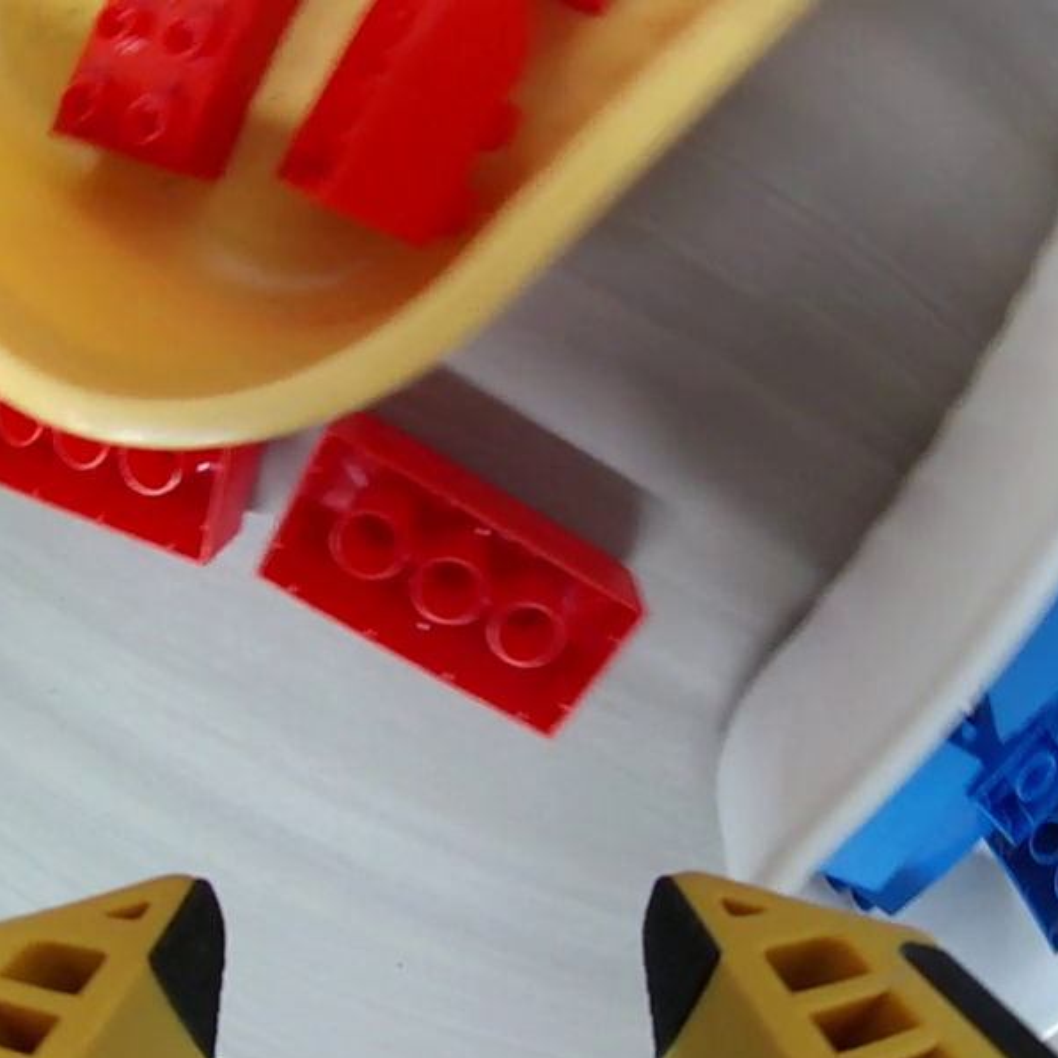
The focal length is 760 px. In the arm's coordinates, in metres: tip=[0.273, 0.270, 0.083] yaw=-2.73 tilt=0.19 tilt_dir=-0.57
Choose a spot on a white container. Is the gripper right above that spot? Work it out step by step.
White container: pixel (947, 586)
Where the gripper would land: (493, 672)
Offset right in the image: about 0.076 m
Offset up in the image: about 0.038 m
Image right, in the arm's axes = (cos(yaw), sin(yaw)) = (cos(-2.73), sin(-2.73)) = (-0.916, -0.400)
Image up, in the arm's axes = (-sin(yaw), cos(yaw)) = (0.400, -0.916)
Move = offset right * image right + offset up * image up = 0.076 * (-0.916, -0.400) + 0.038 * (0.400, -0.916) = (-0.054, -0.065) m
Goal = tip + move = (0.273, 0.270) + (-0.054, -0.065) = (0.219, 0.205) m
Distance to move = sqrt((-0.054)^2 + (-0.065)^2) = 0.085 m
Lined up (within 0.02 m)? 0.085 >= 0.02, so no
